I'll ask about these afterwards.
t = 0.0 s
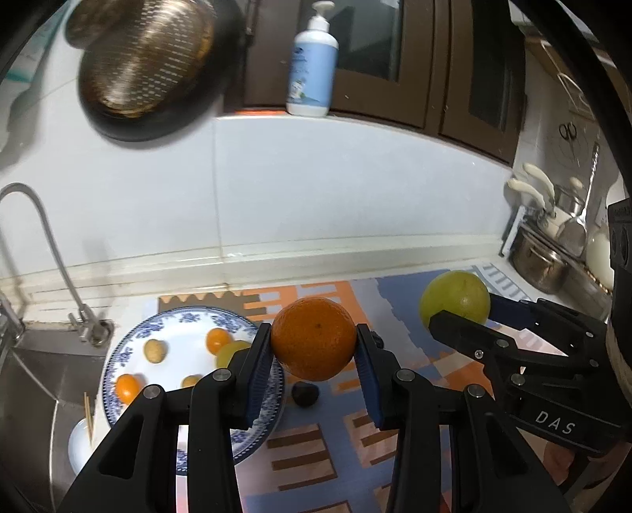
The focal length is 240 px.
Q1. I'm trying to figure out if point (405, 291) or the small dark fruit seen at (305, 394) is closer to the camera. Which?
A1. the small dark fruit seen at (305, 394)

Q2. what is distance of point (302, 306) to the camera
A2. 0.104 metres

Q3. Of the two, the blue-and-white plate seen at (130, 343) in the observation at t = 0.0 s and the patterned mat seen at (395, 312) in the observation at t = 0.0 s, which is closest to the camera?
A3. the blue-and-white plate

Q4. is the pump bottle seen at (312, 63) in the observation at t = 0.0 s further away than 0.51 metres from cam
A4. no

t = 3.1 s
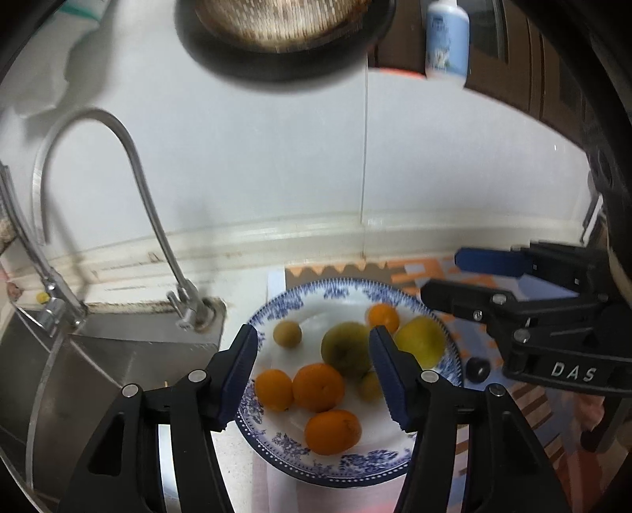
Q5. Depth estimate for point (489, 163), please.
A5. 0.266 metres

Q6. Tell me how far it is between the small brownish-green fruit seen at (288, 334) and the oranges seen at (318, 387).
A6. 0.069 metres

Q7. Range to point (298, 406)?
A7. 0.178 metres

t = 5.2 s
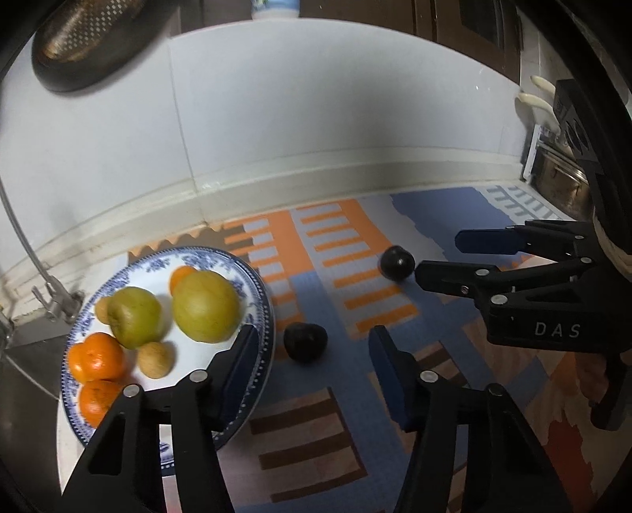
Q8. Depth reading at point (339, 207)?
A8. 0.287 metres

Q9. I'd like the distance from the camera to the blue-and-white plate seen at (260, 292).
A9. 0.181 metres

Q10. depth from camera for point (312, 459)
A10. 0.104 metres

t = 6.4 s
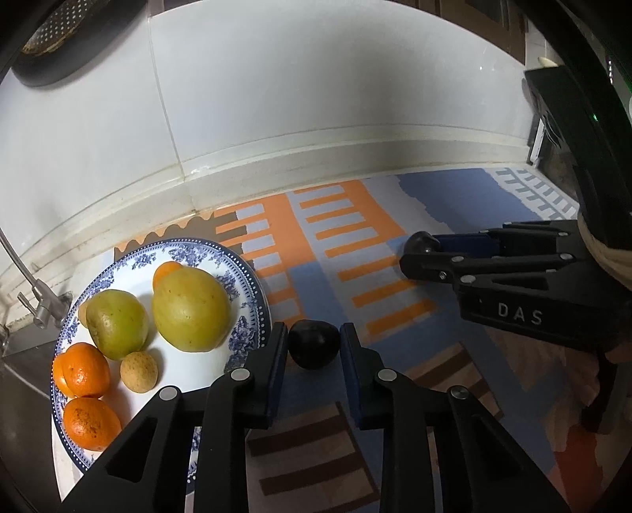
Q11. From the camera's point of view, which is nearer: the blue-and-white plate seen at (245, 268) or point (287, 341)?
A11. point (287, 341)

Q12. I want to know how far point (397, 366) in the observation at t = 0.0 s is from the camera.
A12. 0.083 metres

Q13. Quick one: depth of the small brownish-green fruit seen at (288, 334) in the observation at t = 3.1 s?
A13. 0.219 metres

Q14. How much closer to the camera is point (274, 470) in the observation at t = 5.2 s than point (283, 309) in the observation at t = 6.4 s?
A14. 0.060 metres

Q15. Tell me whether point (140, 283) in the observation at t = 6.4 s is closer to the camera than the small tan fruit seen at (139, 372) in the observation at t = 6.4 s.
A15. no

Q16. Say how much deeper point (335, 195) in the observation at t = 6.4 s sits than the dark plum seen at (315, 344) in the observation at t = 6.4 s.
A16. 0.135 metres

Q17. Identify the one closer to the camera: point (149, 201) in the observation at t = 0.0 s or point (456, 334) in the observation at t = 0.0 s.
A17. point (456, 334) in the observation at t = 0.0 s

